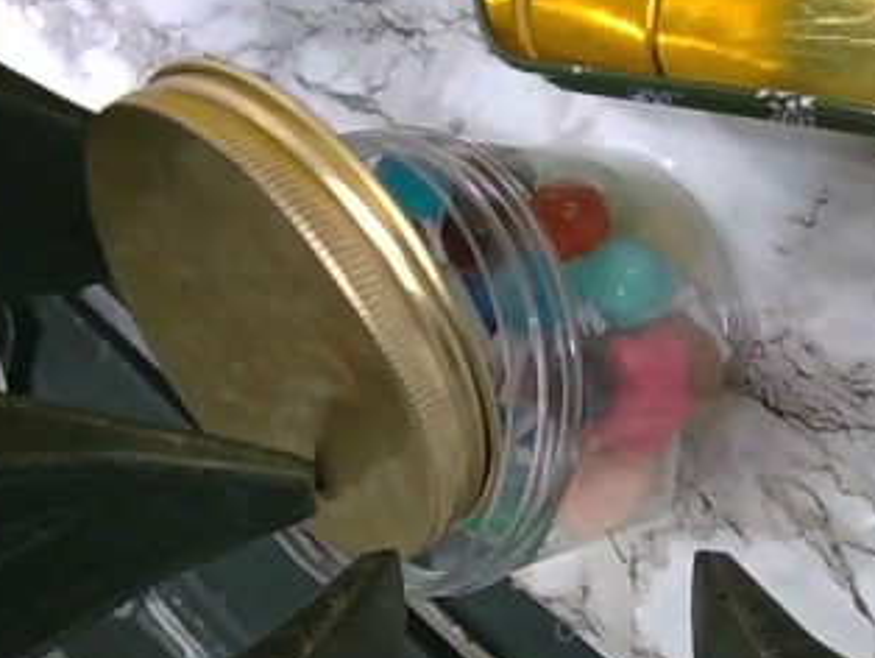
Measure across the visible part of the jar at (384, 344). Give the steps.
Real size ≈ 10.9 cm
Edges: (117, 286), (710, 416)
Size in the image = √((710 - 117)² + (416 - 286)²) = 607 px
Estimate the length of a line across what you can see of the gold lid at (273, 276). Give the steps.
Real size ≈ 7.7 cm
Edges: (145, 89), (445, 528)
Size in the image = √((445 - 145)² + (528 - 89)²) = 532 px
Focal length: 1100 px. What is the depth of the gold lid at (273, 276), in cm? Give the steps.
Distance = focal length × real size / size in the image = 1100 × 7.7 / 532 = 15.9 cm
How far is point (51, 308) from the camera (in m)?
0.382
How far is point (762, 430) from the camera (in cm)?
21.2
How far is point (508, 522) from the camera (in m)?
0.171
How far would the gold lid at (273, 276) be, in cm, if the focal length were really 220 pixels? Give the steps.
Distance = focal length × real size / size in the image = 220 × 7.7 / 532 = 3.2 cm
